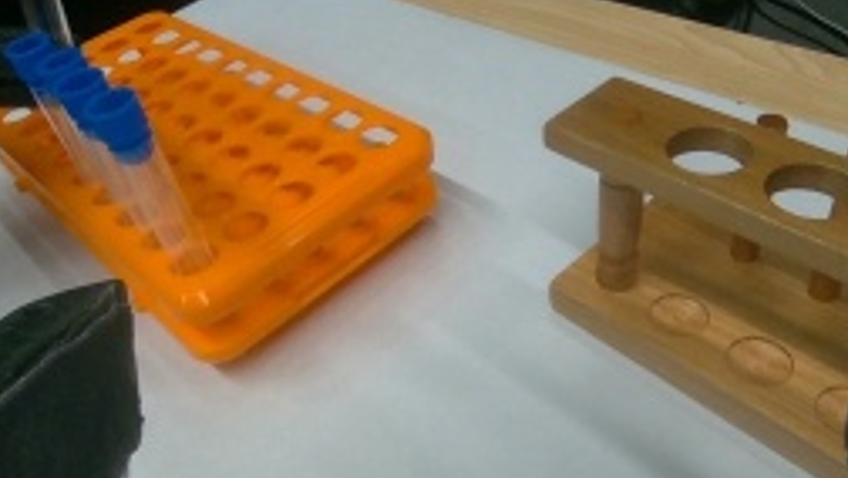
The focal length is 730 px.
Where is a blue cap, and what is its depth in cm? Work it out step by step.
Pixel: (116, 119)
Endpoints: (104, 95), (137, 161)
Size in pixels = √((137 − 104)² + (161 − 95)²) = 74 px
Physical size ≈ 2.2 cm
Depth = focal length × physical size ÷ size in pixels = 730 × 2.2 ÷ 74 = 21.7 cm
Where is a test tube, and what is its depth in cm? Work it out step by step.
Pixel: (163, 213)
Endpoints: (104, 95), (190, 270)
Size in pixels = √((190 − 104)² + (270 − 95)²) = 195 px
Physical size ≈ 6.6 cm
Depth = focal length × physical size ÷ size in pixels = 730 × 6.6 ÷ 195 = 24.7 cm
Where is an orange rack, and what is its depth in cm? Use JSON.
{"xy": [301, 163], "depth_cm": 29.6}
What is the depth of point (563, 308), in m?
0.274
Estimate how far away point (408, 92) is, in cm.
41.6
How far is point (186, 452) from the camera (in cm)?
26.2
